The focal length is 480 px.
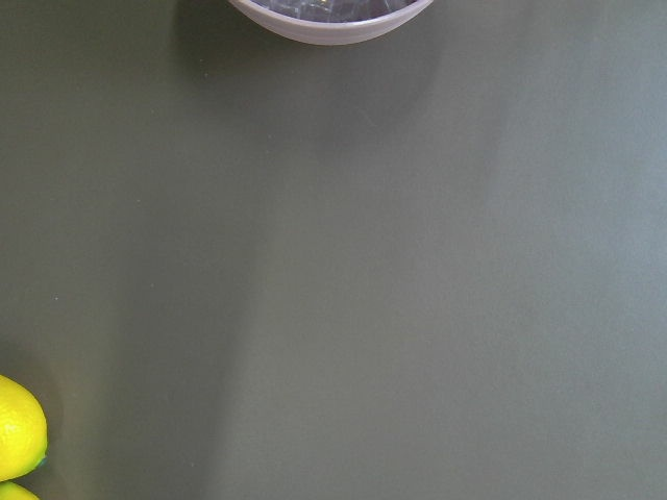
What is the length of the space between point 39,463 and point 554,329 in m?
0.40

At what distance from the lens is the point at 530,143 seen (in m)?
0.38

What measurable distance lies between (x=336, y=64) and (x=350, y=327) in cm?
20.4

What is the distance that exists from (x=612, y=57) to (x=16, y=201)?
47.5 centimetres

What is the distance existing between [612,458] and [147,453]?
365mm

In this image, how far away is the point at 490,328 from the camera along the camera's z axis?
0.38 metres

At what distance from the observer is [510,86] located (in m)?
0.38

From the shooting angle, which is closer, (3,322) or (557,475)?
(3,322)

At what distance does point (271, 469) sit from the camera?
0.37 metres

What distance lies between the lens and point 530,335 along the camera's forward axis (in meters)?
0.38

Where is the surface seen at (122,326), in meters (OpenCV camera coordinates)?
(-0.160, 0.059, 0.364)

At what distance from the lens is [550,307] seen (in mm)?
382

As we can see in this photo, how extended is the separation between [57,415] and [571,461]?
400 mm

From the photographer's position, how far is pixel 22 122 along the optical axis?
359 millimetres

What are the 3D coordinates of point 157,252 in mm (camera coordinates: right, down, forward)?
(-134, 3, 365)

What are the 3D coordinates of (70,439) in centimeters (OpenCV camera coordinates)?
(-19.9, 14.4, 36.2)

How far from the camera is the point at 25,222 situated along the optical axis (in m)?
0.36

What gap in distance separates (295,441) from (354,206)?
0.612 ft

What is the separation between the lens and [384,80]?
0.37 metres
